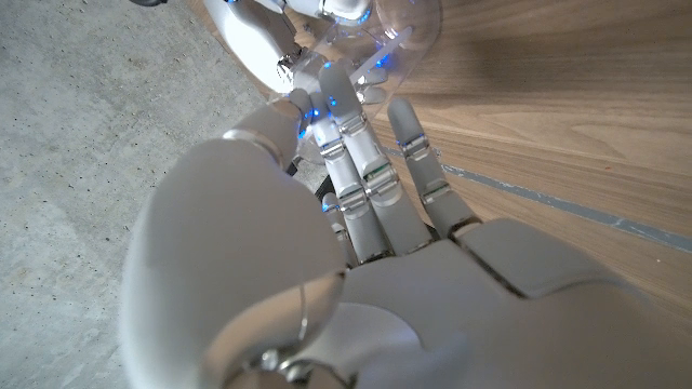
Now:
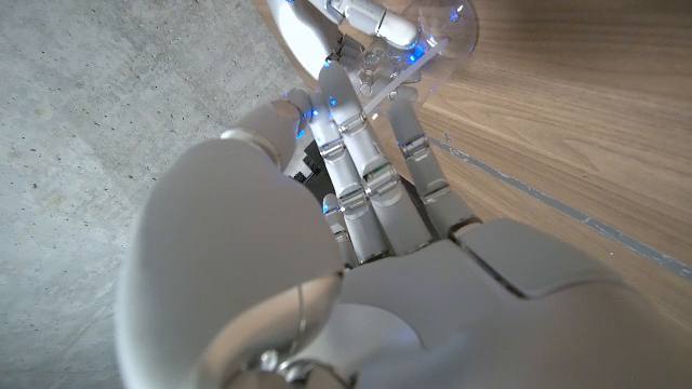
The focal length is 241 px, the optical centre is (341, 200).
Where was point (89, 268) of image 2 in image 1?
[55, 350]
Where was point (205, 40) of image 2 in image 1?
[187, 95]
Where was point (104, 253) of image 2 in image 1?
[74, 329]
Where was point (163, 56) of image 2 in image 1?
[144, 113]
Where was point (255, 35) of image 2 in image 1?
[237, 86]
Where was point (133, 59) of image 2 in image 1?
[112, 119]
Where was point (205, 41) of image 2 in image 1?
[187, 96]
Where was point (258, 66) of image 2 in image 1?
[242, 115]
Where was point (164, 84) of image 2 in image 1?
[145, 140]
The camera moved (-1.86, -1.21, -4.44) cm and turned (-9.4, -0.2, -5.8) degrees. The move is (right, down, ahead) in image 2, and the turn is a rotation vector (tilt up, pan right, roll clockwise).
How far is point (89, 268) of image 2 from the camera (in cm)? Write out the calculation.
Match in image 1: (55, 350)
Lens distortion: small, but non-square pixels can throw off triangulation
Depth by eye ~ 74.2 cm
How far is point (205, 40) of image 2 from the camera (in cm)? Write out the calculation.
Match in image 1: (187, 95)
Lens distortion: small, but non-square pixels can throw off triangulation
Depth by eye ~ 62.4 cm
